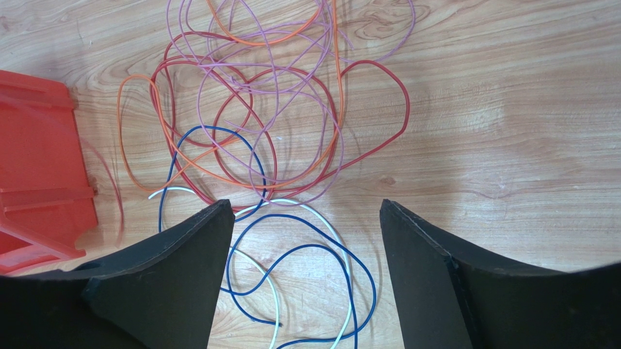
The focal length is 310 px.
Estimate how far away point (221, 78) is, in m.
0.242
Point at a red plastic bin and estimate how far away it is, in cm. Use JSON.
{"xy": [48, 216], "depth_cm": 25.6}
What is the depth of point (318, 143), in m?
0.215
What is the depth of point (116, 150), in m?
0.287
